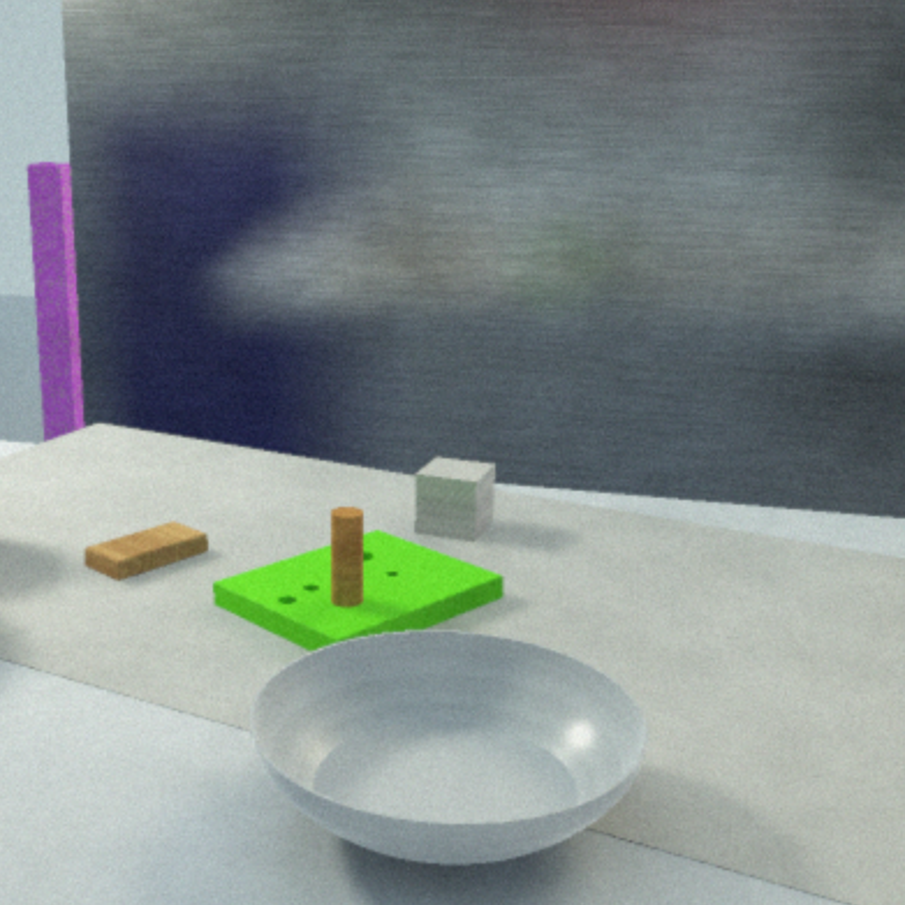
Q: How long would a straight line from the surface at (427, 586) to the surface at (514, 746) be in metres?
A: 0.136 m
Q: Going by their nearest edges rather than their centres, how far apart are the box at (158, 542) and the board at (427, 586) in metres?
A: 0.051 m
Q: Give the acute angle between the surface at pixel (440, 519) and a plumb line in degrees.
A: 0 degrees
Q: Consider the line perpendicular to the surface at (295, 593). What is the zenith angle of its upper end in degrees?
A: 2 degrees
